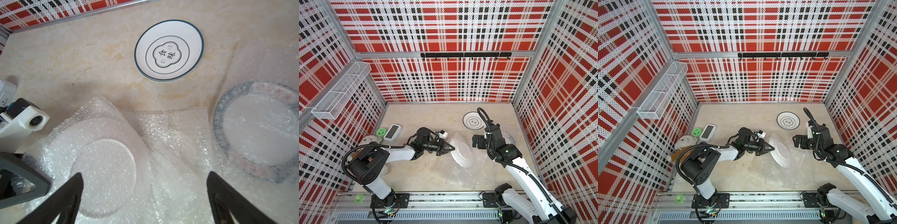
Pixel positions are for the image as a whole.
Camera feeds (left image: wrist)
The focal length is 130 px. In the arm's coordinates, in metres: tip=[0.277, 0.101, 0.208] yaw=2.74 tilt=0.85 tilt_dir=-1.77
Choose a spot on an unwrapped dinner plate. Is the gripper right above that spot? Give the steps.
Unwrapped dinner plate: pixel (168, 50)
Where the gripper would land: (162, 169)
Gap right in the picture ~ 0.033 m
Gap up in the picture ~ 0.285 m
Picture right, in the arm's axes = (cos(yaw), sin(yaw)) = (cos(2.74), sin(2.74)) = (-0.920, 0.391)
Picture up, in the arm's axes = (-sin(yaw), cos(yaw)) = (-0.391, -0.920)
Move = gap right * picture right + gap up * picture up = 0.033 * (-0.920, 0.391) + 0.285 * (-0.391, -0.920) = (-0.142, -0.249) m
New position = tip + move = (0.277, 0.101) + (-0.142, -0.249) = (0.135, -0.148) m
Length of the move = sqrt((-0.142)**2 + (-0.249)**2) = 0.287 m
Lined up (within 0.02 m)? 0.287 >= 0.02, so no
